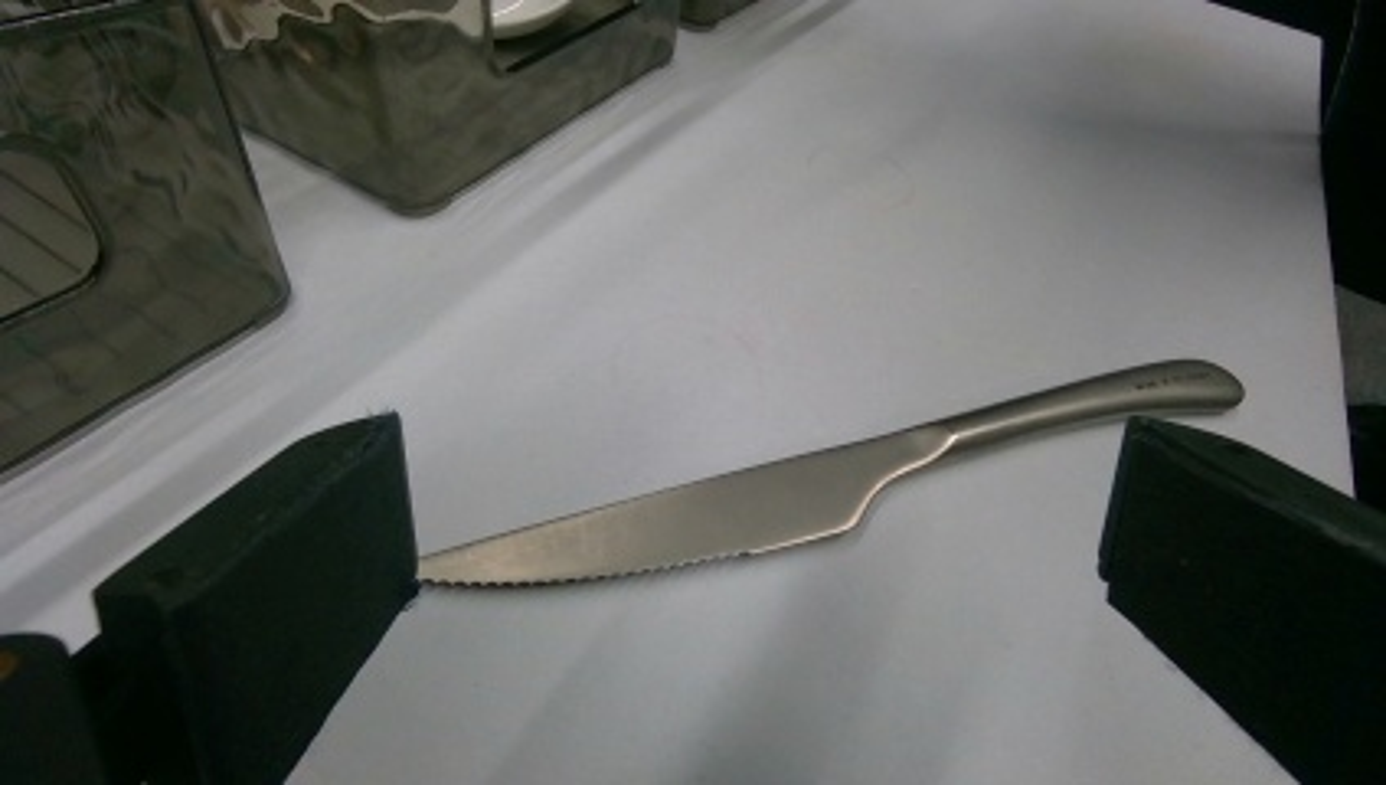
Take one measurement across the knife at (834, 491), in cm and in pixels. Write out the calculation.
Physical size ~ 2.0 cm
Opposite edges: (824, 453), (845, 532)
Apparent size = sqrt((845 - 824)**2 + (532 - 453)**2) = 82 px
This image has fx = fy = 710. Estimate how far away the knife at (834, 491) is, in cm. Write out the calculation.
Distance = focal length * physical size / apparent size = 710 * 2.0 / 82 = 17.3 cm
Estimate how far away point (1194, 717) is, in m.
0.15
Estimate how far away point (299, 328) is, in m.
0.18
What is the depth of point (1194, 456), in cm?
6.9
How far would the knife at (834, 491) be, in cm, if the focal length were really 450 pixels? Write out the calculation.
Distance = focal length * physical size / apparent size = 450 * 2.0 / 82 = 11.0 cm
